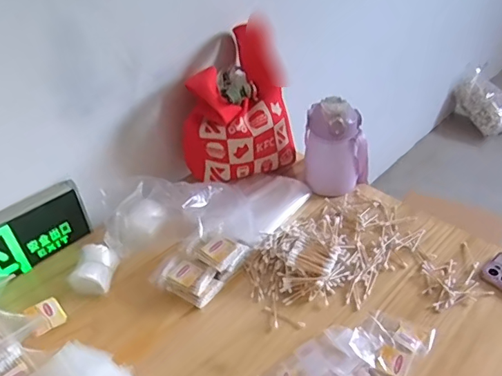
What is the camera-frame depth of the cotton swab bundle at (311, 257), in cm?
76.2
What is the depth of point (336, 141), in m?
0.837
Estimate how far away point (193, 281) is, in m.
0.718
